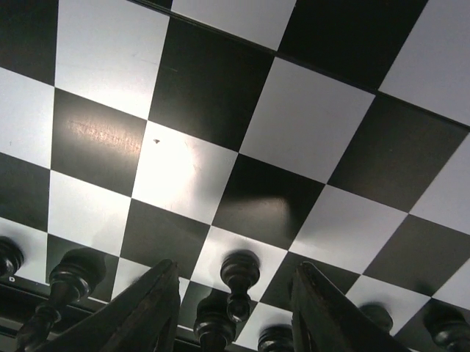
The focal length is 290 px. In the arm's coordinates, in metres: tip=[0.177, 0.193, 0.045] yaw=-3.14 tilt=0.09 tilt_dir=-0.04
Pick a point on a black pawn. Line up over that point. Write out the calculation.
Black pawn: at (240, 267)
Spot straight below the gripper: (243, 242)
Error right in the picture: about -0.001 m
Error up in the picture: about -0.006 m
Picture right, in the arm's axes = (cos(yaw), sin(yaw)) = (cos(-3.14), sin(-3.14)) = (-1.000, -0.002)
Picture up, in the arm's axes = (-sin(yaw), cos(yaw)) = (0.002, -1.000)
Move = error right * picture right + error up * picture up = -0.001 * (-1.000, -0.002) + (-0.006) * (0.002, -1.000) = (0.001, 0.006) m
Target = tip + move = (0.177, 0.193) + (0.001, 0.006) = (0.178, 0.199) m
Length of the move = sqrt(0.001^2 + 0.006^2) = 0.006 m
Lined up already (within 0.02 m)? 0.006 < 0.02, so yes
